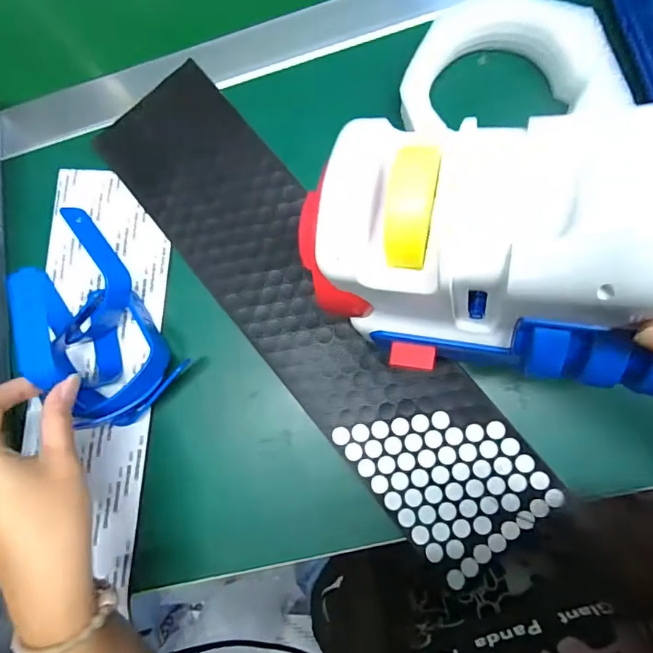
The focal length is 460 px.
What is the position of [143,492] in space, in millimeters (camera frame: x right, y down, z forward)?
(-132, 120, 331)

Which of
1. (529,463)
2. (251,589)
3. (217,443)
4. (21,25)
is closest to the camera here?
(529,463)

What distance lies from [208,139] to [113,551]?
306mm

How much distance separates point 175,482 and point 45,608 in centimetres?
11.2

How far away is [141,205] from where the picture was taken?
34.5cm

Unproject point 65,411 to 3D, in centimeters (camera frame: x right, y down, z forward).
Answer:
(-15.1, 4.9, 26.5)

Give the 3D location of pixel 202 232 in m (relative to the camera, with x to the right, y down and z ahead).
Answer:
(-0.091, -0.069, 0.339)

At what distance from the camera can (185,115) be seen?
13.53 inches

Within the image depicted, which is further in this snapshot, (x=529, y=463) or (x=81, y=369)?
(x=81, y=369)

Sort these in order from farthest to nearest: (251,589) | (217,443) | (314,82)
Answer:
(251,589) > (314,82) > (217,443)

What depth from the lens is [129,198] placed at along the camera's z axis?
34.8 cm

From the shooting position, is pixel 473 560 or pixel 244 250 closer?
pixel 473 560

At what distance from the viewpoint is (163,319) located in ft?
1.11

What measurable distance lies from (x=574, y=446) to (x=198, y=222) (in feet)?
1.06

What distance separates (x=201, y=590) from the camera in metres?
0.85

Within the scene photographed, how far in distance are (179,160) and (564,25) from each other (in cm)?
27.1

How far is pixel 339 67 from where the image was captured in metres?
0.39

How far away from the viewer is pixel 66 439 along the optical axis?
25.9 centimetres

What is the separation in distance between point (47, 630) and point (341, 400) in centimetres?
20.0

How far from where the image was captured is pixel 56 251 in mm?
355

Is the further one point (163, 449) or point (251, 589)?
point (251, 589)

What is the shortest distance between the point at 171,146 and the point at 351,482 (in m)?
0.28

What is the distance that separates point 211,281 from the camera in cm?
33.4
